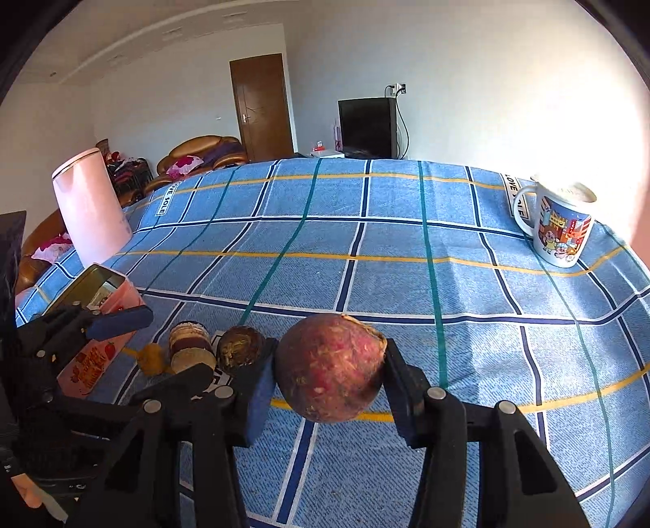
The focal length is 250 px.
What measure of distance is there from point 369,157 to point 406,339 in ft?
5.694

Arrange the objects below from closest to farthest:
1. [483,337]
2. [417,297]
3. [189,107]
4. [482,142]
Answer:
1. [483,337]
2. [417,297]
3. [482,142]
4. [189,107]

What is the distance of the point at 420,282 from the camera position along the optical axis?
0.694ft

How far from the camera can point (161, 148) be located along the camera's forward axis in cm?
298.0

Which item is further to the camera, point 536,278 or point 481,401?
point 536,278

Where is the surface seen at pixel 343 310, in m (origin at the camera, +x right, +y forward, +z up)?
(0.012, 0.196, -0.024)

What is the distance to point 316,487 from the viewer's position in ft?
0.320

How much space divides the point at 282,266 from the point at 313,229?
75 mm

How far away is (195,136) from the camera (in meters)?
3.138

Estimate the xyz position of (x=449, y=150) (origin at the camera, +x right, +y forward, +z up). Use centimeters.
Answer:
(66.3, 111.2, 70.9)

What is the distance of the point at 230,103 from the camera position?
3.087 metres

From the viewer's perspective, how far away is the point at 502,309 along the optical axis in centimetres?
17.2

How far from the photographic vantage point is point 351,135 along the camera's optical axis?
1751 millimetres

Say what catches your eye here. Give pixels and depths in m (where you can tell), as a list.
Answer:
- round reddish-brown fruit (331, 368): 0.087 m
- blue checked tablecloth (406, 276): 0.220 m
- pink jug (92, 211)
- cartoon mug (559, 226)

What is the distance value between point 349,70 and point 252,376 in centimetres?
245.6

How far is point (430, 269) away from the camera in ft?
0.733

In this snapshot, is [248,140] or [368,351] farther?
[248,140]

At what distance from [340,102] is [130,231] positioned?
76.11 inches
